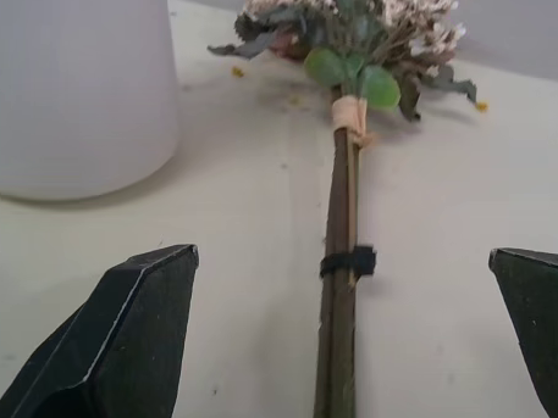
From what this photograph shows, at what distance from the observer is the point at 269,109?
24.3cm

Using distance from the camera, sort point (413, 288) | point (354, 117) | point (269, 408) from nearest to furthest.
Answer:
point (269, 408), point (413, 288), point (354, 117)

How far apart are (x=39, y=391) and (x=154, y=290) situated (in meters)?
0.024

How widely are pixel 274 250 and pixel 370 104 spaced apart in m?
0.094

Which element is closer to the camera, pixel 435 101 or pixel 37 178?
pixel 37 178

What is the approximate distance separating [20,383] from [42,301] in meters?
0.084

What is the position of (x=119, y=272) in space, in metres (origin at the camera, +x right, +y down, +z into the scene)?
(-0.025, 0.010, 0.078)

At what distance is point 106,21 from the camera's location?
14.5 cm

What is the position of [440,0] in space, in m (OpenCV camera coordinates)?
(0.085, -0.111, 0.251)

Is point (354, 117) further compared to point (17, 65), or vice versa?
point (354, 117)

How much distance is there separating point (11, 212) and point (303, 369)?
0.354ft

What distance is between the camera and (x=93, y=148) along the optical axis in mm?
161

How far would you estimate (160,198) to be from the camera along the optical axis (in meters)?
0.179

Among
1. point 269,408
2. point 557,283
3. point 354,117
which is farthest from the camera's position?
point 354,117

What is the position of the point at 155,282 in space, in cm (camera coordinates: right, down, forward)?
(-2.0, 1.2, 7.9)

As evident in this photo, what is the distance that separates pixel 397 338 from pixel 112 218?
10.1 cm

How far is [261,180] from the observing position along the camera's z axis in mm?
196

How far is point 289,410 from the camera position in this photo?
0.122 meters

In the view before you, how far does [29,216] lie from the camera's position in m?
0.162

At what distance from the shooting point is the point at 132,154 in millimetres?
173

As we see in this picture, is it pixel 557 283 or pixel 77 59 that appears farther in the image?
pixel 77 59

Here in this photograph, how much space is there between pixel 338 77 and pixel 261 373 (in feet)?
0.475

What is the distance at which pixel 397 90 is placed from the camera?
0.729 ft
